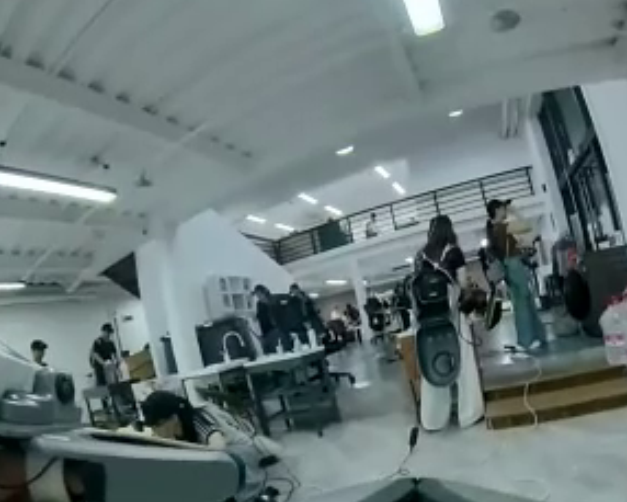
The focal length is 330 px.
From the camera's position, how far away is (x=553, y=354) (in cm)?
221.7

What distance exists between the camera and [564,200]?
14.701 feet

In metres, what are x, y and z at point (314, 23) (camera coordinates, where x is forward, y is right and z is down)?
(2.117, -0.073, -1.511)

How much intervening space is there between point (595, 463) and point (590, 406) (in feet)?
2.195

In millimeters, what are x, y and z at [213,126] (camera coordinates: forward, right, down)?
(3046, -904, -1103)

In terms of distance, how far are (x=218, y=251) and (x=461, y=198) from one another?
4.038 meters

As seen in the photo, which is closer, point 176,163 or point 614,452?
point 614,452

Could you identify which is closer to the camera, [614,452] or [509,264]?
[614,452]

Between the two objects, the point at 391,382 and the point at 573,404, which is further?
the point at 391,382

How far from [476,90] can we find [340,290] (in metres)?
3.555

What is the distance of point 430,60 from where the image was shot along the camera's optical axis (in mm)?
2493

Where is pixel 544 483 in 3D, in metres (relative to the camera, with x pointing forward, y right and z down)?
(0.990, 0.992, 1.042)

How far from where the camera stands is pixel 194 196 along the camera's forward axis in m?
4.096

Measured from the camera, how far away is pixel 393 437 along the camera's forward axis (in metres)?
2.196

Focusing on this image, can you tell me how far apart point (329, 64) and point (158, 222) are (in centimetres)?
301.9

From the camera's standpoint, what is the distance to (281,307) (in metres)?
3.678

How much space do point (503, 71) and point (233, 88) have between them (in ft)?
7.294

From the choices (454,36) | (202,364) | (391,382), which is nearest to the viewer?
(454,36)

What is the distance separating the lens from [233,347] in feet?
12.630

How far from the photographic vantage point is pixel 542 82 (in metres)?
2.355

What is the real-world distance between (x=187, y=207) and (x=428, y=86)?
2999 mm

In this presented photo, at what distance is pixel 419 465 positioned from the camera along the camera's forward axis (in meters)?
1.611

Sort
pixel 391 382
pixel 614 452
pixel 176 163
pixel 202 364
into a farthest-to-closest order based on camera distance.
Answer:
pixel 202 364
pixel 176 163
pixel 391 382
pixel 614 452
